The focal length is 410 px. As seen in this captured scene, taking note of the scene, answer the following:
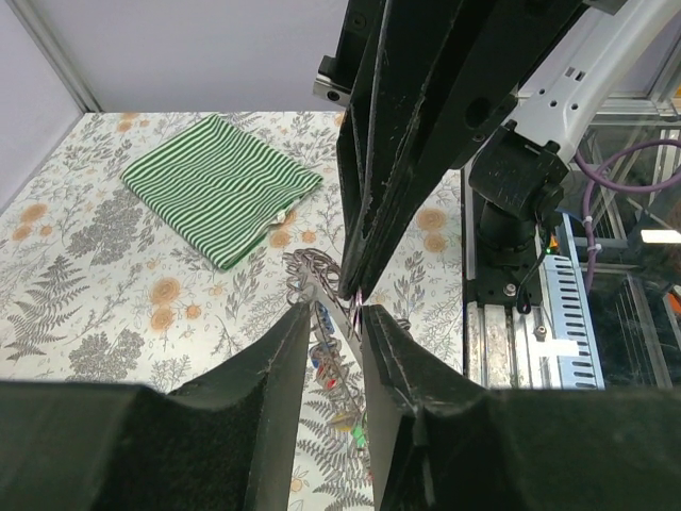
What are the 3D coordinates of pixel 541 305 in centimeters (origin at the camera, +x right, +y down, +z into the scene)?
(22.1, 4.9, 45.9)

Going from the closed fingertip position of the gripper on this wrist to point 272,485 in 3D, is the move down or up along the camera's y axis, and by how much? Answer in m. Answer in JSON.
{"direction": "down", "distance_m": 0.024}

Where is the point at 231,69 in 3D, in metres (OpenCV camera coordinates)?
(-0.199, -0.340, 0.731)

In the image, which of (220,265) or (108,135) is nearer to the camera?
(220,265)

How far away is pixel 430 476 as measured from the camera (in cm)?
5.5

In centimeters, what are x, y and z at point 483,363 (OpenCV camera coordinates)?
(14.6, 10.6, 42.8)

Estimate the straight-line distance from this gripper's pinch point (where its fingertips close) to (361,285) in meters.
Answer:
0.02

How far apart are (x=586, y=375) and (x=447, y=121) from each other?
38.5cm

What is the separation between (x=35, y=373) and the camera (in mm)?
474

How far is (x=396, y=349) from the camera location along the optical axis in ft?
0.32

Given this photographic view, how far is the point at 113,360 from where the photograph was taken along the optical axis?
0.47 metres

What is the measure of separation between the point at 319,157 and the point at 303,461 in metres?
0.44

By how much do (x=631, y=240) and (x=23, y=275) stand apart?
50.87 inches

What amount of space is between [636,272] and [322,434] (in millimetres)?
999

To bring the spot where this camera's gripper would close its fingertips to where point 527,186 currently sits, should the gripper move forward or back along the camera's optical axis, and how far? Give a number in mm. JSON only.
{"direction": "forward", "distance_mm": 242}

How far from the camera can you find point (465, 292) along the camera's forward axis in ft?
1.59

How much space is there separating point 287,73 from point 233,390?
2.436 feet

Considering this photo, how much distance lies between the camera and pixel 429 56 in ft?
0.40

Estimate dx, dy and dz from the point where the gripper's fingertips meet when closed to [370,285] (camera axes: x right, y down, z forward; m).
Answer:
(0.014, -0.009, 0.009)

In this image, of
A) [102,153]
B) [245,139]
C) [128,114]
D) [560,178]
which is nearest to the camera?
[560,178]

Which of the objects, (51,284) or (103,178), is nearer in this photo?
(51,284)

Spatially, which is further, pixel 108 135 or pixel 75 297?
pixel 108 135

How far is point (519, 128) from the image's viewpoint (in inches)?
15.62

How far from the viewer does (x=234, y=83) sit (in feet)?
2.46

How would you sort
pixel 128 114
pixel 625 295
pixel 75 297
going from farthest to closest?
pixel 625 295
pixel 128 114
pixel 75 297

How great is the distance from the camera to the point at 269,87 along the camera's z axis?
749 mm

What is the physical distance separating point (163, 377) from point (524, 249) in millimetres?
437
